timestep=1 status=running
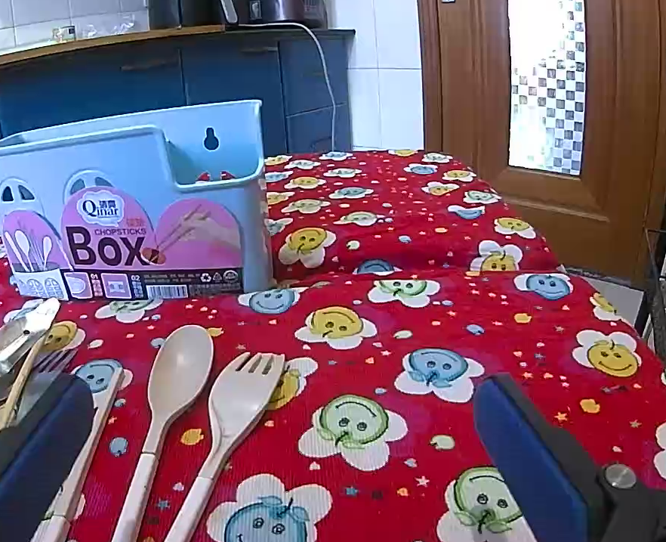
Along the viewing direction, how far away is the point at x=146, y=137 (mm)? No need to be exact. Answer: That's 227 mm.
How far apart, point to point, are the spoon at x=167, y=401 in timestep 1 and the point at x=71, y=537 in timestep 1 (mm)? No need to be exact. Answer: Looks like 71 mm.
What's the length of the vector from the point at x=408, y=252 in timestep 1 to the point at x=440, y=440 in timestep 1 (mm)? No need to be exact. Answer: 180 mm
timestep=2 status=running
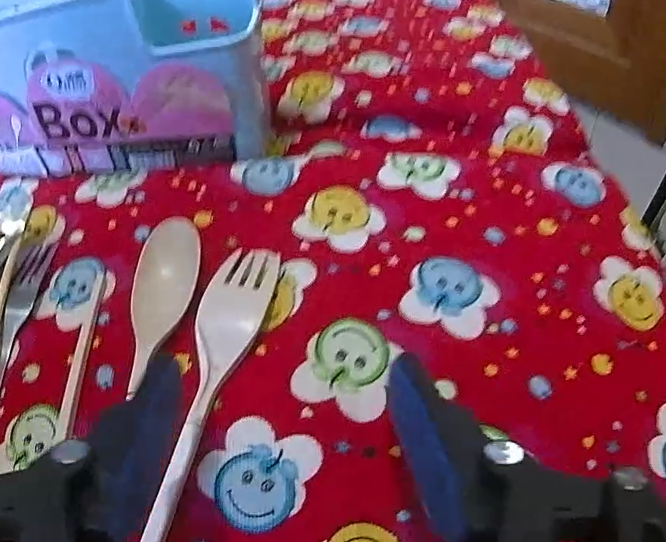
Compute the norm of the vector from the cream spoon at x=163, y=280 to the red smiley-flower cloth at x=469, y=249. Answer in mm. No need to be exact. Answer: Close to 129 mm.
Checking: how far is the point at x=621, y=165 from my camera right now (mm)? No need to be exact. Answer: It's roughly 1147 mm from the lens.
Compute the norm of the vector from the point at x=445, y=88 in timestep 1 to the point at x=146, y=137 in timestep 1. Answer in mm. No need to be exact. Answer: My estimate is 1406 mm.
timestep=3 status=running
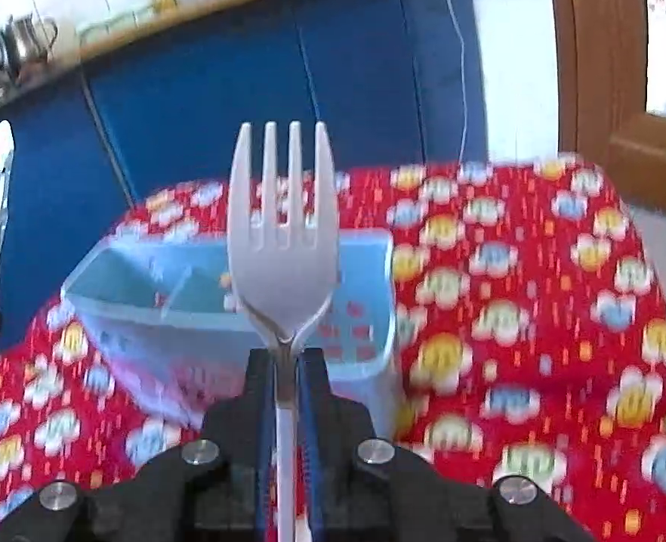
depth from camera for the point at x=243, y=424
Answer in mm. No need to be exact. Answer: Maybe 89 mm.
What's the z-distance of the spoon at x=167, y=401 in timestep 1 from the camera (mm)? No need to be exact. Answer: I'd say 177 mm.
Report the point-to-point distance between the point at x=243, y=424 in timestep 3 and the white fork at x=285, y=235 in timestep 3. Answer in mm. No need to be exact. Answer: About 45 mm, straight-line.
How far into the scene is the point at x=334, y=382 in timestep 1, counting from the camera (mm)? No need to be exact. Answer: Looks like 194 mm.
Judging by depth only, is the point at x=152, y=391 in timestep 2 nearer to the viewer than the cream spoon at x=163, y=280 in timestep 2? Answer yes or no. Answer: yes
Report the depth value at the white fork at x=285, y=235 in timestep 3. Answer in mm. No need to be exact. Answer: It's about 110 mm away.
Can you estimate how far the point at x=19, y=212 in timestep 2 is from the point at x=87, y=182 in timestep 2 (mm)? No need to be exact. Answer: Looks like 46 mm.
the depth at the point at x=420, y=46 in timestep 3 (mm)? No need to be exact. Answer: About 1195 mm from the camera.
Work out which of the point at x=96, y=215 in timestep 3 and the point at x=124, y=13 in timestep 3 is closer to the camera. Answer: The closer one is the point at x=96, y=215 in timestep 3.
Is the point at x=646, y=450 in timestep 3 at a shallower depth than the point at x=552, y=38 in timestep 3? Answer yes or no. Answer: yes
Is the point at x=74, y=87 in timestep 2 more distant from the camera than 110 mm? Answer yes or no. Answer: yes
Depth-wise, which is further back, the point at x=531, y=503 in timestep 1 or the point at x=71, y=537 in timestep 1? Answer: The point at x=71, y=537 in timestep 1, it's more distant.
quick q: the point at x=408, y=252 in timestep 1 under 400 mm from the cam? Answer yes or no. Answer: yes
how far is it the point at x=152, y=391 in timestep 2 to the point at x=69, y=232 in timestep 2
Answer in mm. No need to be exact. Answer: Somewhere around 152 mm.
